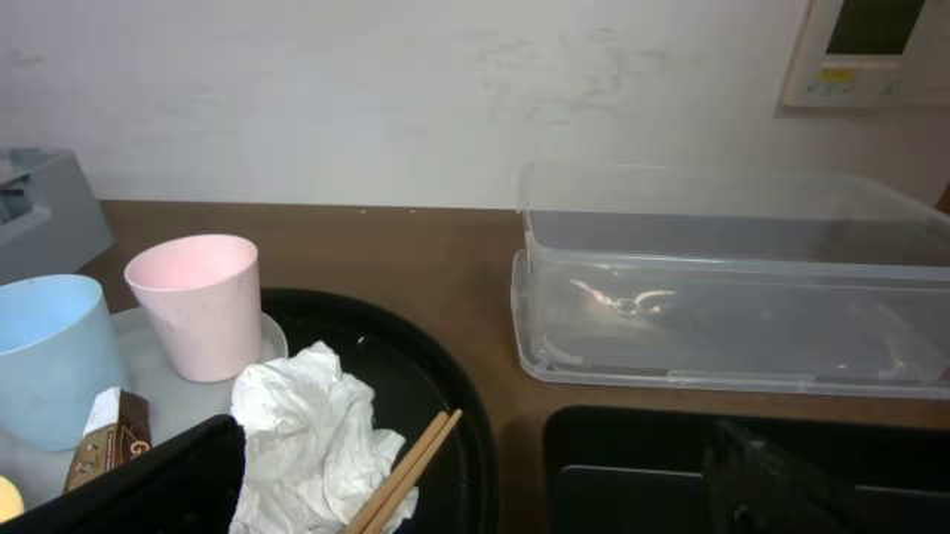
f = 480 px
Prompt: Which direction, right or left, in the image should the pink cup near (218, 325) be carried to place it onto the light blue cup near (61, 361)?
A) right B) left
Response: B

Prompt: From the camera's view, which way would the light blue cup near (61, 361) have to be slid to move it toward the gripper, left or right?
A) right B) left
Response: A

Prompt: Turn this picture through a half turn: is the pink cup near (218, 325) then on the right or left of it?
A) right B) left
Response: A

